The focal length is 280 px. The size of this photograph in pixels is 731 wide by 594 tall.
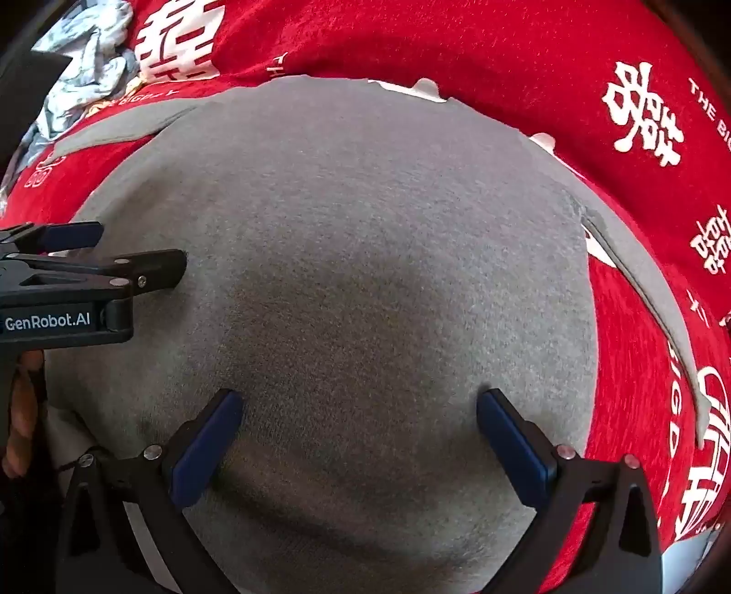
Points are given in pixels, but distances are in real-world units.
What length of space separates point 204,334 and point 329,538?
10.5 centimetres

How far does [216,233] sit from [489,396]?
16.0cm

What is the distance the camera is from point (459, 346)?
121 mm

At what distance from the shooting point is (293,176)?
0.157m

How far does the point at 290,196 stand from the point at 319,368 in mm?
99

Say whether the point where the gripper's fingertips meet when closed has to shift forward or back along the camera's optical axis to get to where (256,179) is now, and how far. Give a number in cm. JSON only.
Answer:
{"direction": "forward", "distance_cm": 2.7}

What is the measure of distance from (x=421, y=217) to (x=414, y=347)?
73mm

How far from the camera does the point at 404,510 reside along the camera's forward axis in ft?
0.307

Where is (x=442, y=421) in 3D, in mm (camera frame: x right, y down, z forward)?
(34, 46, 109)

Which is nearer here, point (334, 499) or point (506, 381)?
point (334, 499)

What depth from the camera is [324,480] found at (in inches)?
3.81

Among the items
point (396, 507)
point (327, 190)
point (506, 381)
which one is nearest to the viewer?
point (396, 507)

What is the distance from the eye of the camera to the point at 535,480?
0.063 metres

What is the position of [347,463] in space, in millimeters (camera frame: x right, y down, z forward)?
(-5, 60, 100)

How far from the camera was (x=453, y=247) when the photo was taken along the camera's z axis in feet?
0.464

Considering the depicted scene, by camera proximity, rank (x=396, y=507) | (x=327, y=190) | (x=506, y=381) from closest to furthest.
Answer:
(x=396, y=507)
(x=506, y=381)
(x=327, y=190)

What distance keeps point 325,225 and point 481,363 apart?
4.06 inches

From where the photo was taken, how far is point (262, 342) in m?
0.118

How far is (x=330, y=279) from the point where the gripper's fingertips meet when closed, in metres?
0.054

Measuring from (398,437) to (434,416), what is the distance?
0.057 ft

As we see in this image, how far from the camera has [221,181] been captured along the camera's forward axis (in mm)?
156

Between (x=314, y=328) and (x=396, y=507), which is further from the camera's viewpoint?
(x=314, y=328)

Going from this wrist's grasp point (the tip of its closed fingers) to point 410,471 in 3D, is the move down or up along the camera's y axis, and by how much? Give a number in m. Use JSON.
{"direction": "down", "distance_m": 0.028}

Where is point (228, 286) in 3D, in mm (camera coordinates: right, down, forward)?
(-65, -12, 127)

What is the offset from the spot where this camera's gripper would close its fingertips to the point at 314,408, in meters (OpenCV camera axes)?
(-0.020, 0.003, -0.021)

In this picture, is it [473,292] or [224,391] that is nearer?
[224,391]

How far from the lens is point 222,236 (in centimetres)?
13.9
